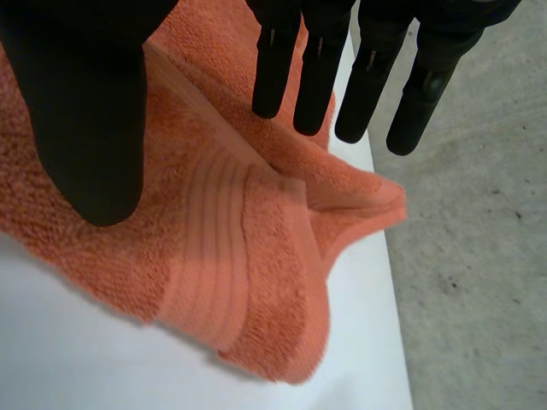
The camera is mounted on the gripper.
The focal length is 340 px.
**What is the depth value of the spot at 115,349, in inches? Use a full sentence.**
The estimated depth of the spot at 115,349 from the camera is 5 in.

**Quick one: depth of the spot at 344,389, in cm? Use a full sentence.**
Seen from the camera, the spot at 344,389 lies at a depth of 26 cm.

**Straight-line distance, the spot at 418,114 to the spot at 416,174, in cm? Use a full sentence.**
A string stretched from the spot at 418,114 to the spot at 416,174 would measure 40 cm.

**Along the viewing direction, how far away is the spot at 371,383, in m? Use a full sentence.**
The distance from the camera to the spot at 371,383 is 0.32 m.

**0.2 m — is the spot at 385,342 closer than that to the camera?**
No

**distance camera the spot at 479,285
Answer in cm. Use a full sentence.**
The estimated depth of the spot at 479,285 from the camera is 42 cm.

